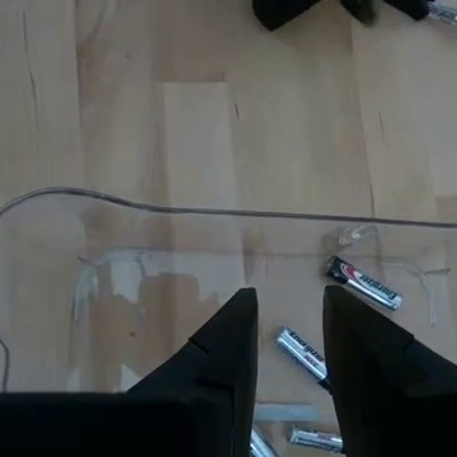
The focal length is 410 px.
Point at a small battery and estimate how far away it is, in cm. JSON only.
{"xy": [342, 271], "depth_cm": 24.8}
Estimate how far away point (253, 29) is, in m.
0.275
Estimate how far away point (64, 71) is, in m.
0.249
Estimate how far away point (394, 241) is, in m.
0.270
